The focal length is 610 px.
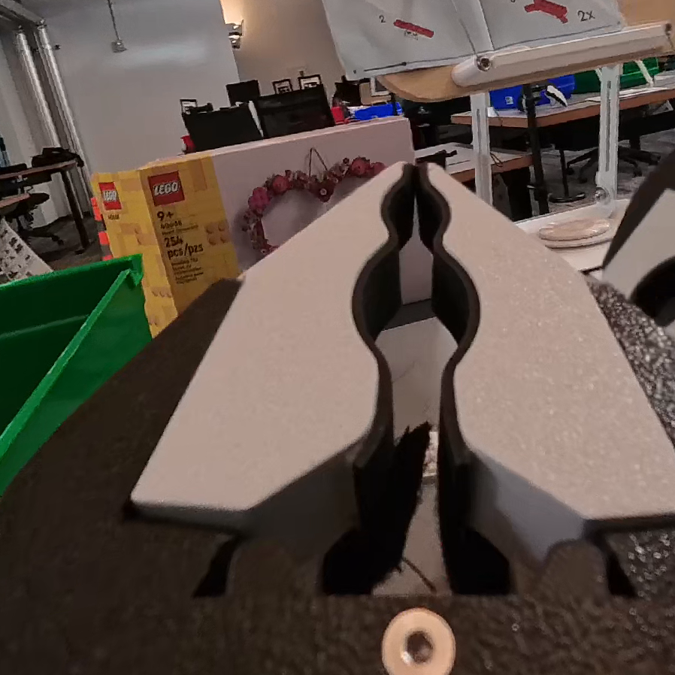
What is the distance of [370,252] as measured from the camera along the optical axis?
0.334 feet

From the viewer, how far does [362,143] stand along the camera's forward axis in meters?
0.41

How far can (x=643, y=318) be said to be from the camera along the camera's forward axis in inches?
3.36

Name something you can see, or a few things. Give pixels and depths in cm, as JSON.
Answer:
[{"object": "set box", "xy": [174, 226], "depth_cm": 42.8}]

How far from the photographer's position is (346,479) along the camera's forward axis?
0.07m

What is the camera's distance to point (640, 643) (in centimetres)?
5.3

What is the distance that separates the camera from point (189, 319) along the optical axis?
9.3cm
